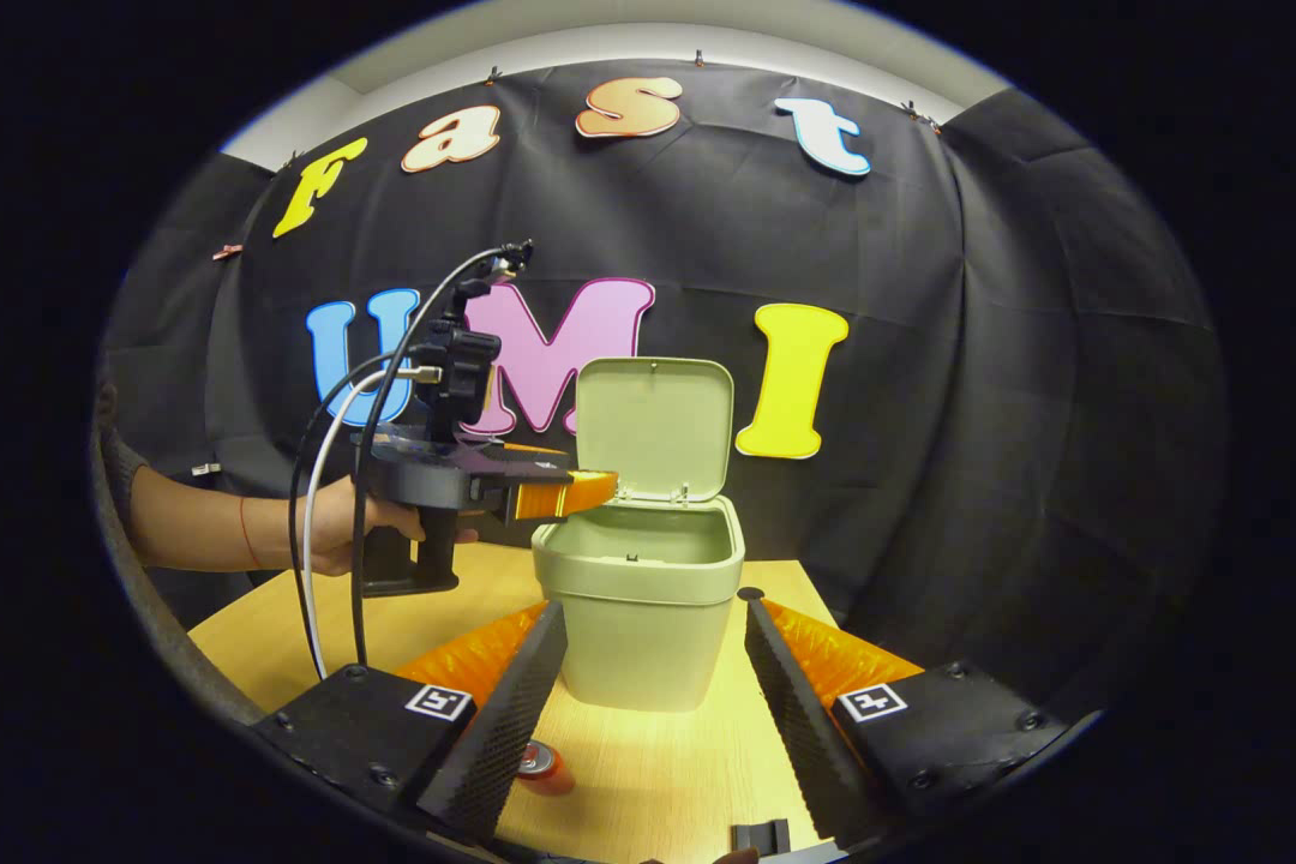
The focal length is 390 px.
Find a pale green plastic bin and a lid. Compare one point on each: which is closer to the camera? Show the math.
Pale green plastic bin: pixel (637, 562), depth ≈ 30.2 cm
Lid: pixel (653, 400), depth ≈ 45.4 cm
Comparison: 30.2 < 45.4
Closer to the camera: pale green plastic bin
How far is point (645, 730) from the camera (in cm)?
34.1
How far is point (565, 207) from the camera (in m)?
0.51
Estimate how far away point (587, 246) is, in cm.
53.8
